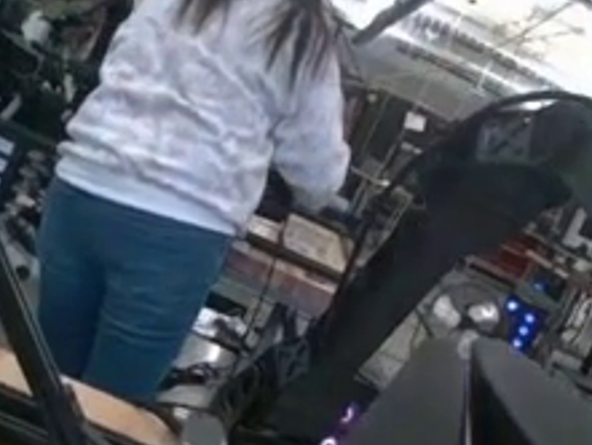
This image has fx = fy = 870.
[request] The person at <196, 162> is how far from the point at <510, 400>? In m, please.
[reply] roughly 1.371 meters
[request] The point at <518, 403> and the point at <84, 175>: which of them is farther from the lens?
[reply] the point at <84, 175>
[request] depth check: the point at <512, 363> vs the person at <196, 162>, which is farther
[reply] the person at <196, 162>
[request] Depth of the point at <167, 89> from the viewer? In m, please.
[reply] roughly 1.441 meters
